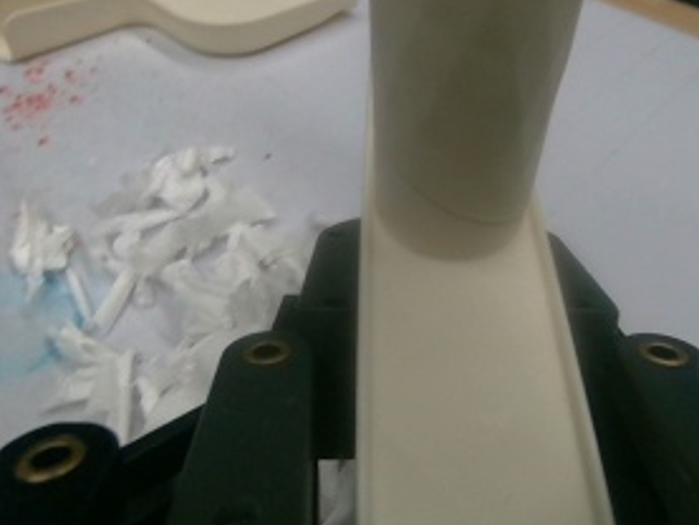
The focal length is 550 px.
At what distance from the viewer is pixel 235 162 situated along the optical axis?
0.238 meters

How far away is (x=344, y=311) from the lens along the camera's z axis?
0.085 m

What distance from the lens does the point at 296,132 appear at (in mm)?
252

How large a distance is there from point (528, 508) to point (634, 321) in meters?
0.148

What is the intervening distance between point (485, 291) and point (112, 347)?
0.135m

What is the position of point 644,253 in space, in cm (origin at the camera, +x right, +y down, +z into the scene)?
(11.6, -0.3, 20.7)

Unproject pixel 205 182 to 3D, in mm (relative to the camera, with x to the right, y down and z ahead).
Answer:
(-56, -32, 222)

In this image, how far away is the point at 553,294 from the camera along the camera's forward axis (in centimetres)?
8.0

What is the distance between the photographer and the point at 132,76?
279 millimetres

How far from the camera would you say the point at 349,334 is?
0.082 meters

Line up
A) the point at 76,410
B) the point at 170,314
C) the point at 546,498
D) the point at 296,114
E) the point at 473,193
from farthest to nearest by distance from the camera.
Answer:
the point at 296,114
the point at 170,314
the point at 76,410
the point at 473,193
the point at 546,498

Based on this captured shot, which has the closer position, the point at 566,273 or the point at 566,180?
the point at 566,273

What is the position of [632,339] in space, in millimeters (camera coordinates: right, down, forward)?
(38, 10, 72)

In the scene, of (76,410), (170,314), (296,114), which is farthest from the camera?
(296,114)

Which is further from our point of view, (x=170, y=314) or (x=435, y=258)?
(x=170, y=314)

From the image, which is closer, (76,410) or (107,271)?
(76,410)

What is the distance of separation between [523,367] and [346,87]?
231 mm

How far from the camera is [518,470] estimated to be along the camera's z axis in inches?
2.53

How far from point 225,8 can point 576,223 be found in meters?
0.239

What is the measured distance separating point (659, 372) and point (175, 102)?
250mm

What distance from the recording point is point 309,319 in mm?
84

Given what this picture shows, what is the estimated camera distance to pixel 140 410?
0.532 ft
